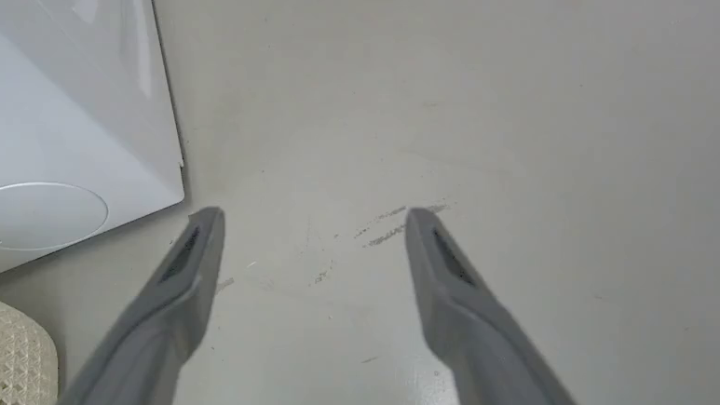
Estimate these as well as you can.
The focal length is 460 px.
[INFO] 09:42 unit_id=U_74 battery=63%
The basket seen at (x=15, y=368) further away than the grey floor seen at (x=546, y=144)?
Answer:
no
The spot seen at (x=33, y=216) is how far from the camera?
Answer:
~37.1 centimeters
From where this photo was taken, how far away is the surface at (x=336, y=128)?
Answer:
~51.7 centimeters
Are the camera and the surface at (x=251, y=6) more than 100 centimeters apart?
Answer:
no
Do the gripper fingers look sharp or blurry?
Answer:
Blurry
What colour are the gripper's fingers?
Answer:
Grey
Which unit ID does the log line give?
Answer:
U_74
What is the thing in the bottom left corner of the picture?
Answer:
Part of a woven, cream-coloured object, perhaps a basket
